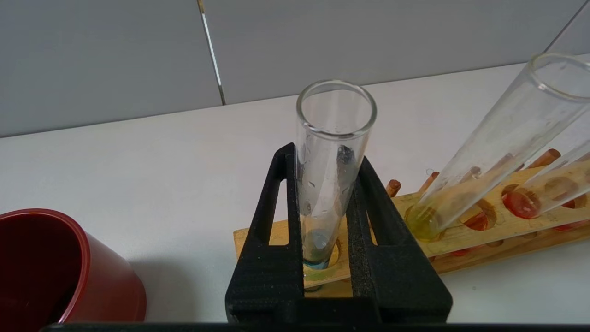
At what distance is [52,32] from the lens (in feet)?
0.760

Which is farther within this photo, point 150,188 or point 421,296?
point 150,188

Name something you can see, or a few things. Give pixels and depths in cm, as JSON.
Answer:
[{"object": "wooden rack", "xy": [461, 234], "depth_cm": 15.7}, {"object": "dark-red cup", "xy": [69, 272], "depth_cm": 20.8}]

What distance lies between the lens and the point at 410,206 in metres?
0.164

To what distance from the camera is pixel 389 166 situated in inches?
11.48

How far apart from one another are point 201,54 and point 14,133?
0.709 ft

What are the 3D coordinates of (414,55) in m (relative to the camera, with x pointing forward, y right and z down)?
(0.336, 0.139, -0.123)

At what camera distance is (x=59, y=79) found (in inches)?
10.46

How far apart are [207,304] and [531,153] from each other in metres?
0.216

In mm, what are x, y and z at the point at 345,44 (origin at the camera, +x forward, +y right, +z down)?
(303, 54, -121)

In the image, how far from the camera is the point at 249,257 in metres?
0.079

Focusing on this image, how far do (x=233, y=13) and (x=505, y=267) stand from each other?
30.5cm

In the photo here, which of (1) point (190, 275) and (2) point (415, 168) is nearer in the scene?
(1) point (190, 275)

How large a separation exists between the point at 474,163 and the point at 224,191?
0.213m

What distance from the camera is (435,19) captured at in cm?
30.0

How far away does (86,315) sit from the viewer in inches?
5.62

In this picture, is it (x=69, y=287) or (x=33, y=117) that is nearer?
(x=69, y=287)

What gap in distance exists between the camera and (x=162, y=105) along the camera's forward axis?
0.316 meters
